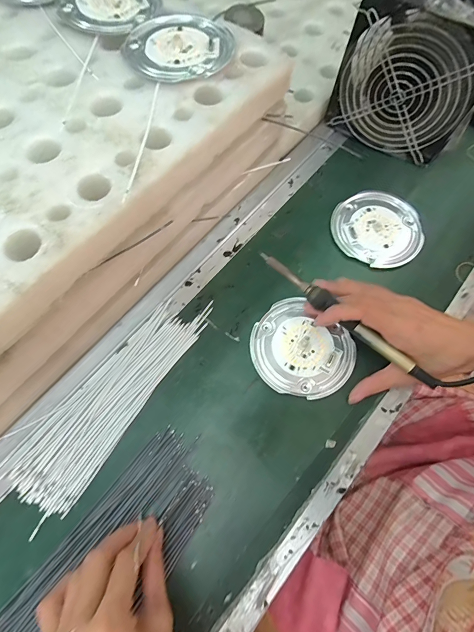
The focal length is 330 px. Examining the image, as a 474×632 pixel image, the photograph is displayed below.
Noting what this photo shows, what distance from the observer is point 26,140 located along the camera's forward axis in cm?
27.4

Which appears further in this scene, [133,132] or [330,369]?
[330,369]

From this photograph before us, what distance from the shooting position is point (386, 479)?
386mm

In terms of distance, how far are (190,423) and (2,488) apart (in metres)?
0.179

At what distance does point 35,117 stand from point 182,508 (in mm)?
366

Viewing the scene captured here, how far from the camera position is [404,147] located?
420mm

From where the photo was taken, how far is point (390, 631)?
0.259 m

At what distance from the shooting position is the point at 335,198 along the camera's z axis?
0.417m

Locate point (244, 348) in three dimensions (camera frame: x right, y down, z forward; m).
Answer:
(0.008, 0.034, 0.346)

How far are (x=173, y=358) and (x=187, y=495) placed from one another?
126 mm

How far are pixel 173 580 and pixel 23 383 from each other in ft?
0.705

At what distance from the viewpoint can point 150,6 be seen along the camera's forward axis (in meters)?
0.348

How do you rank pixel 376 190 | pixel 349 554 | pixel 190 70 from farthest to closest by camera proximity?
1. pixel 376 190
2. pixel 349 554
3. pixel 190 70

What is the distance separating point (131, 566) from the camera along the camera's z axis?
23.0cm

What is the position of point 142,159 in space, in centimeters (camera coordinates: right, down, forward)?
(-7.7, -12.7, 26.5)

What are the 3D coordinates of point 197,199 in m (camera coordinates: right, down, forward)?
(-0.041, -0.121, 0.339)

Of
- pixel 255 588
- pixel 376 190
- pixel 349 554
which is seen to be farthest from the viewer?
pixel 376 190

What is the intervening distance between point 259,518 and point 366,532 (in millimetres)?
162

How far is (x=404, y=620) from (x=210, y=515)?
0.563ft

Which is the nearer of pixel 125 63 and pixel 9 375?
pixel 9 375

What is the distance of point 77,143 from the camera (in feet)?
0.892

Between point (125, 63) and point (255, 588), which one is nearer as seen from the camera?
point (255, 588)

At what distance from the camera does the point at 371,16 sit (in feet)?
1.069
